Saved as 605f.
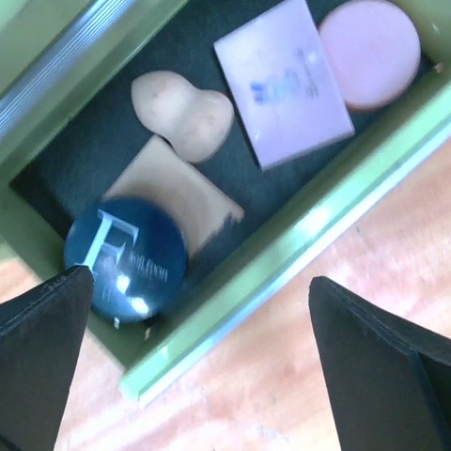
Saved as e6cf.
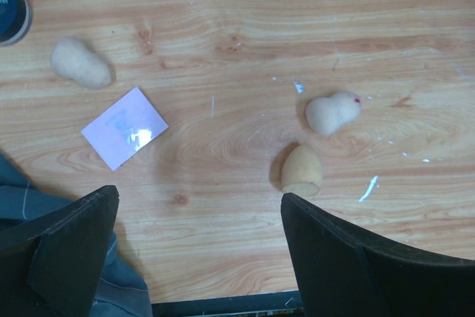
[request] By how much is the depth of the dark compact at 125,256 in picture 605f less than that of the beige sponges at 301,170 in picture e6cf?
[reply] 2.6 in.
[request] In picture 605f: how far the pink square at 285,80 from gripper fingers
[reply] About 4.7 in.
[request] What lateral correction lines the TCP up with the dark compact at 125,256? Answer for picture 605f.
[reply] Left: 1.5 in.
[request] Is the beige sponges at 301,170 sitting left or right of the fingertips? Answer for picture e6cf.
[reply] Right.
